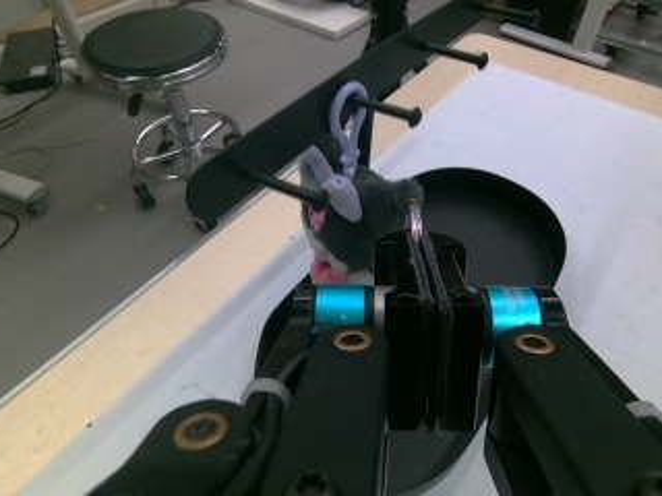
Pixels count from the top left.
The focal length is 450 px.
dist the black rack at [276, 158] to the surface at [1, 120] (centimetres)	189
the surface at [21, 422] range from camera (centimetres)	33
the black oval tray at [538, 222] camera depth (centimetres)	38
depth at the black rack at [276, 158] (centimetres)	19
